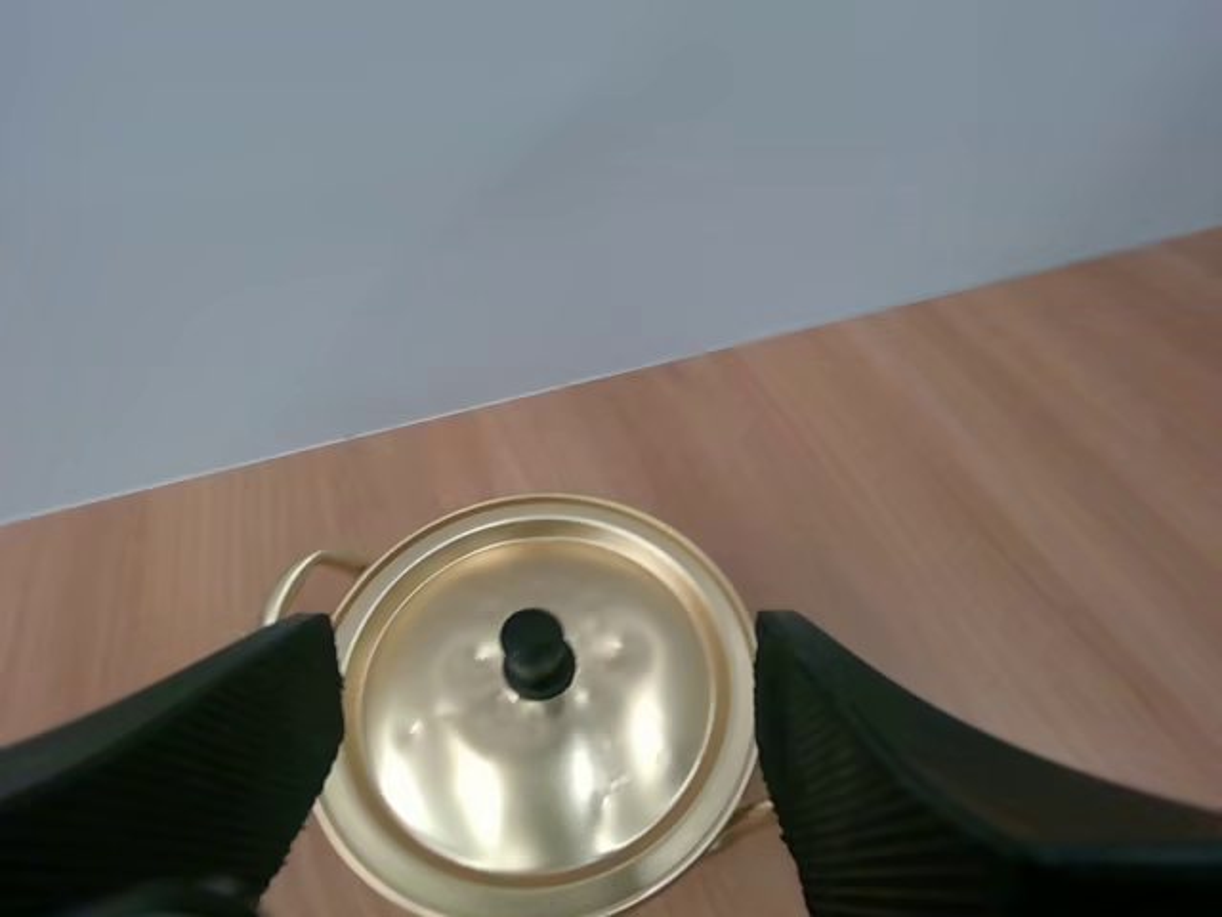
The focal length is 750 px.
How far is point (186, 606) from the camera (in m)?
0.390
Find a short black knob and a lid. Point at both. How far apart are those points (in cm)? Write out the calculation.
Short black knob: pixel (541, 663), depth ≈ 26.1 cm
Lid: pixel (548, 749), depth ≈ 26.2 cm
Offset in the image plane ≈ 3.1 cm
Depth offset = 26.2 − 26.1 = 0.1 cm
Total distance = √(offset in the image plane² + depth offset²) = √(3.1² + 0.1²) = 3.1 cm
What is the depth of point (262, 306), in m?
0.379
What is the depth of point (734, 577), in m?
0.399
